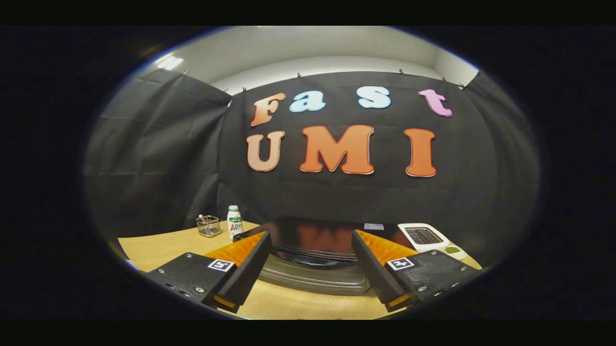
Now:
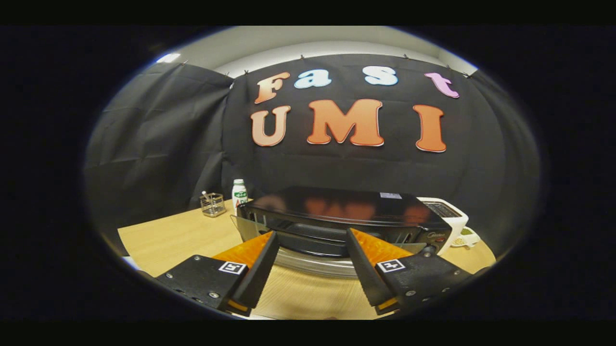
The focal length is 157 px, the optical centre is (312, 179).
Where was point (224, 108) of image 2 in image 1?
[221, 128]
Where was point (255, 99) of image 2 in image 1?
[251, 121]
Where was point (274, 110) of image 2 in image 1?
[269, 135]
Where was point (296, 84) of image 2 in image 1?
[291, 107]
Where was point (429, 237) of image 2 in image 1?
hidden
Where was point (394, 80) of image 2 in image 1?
[387, 101]
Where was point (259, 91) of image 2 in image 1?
[255, 112]
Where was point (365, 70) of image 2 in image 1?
[359, 91]
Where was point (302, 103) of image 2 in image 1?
[296, 128]
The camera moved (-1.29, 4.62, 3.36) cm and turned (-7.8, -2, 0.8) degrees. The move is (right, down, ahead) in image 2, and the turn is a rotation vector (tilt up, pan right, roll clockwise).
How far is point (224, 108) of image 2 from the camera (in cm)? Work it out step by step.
Match in image 1: (221, 128)
Lens distortion: too large to triangulate
Depth ≈ 104.3 cm
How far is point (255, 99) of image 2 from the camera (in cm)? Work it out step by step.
Match in image 1: (251, 121)
Lens distortion: too large to triangulate
Depth ≈ 93.4 cm
